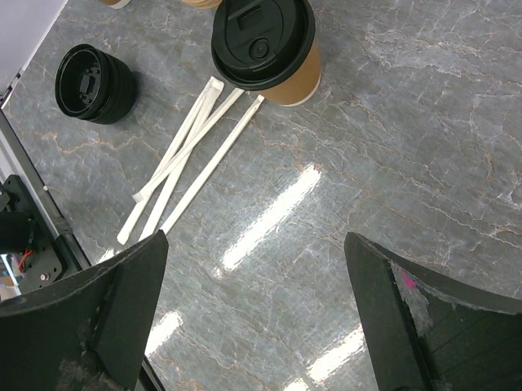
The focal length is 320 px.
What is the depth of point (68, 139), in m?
0.478
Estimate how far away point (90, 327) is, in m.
0.082
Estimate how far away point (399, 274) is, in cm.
9.4
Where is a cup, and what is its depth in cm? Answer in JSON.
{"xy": [95, 85], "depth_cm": 40.0}
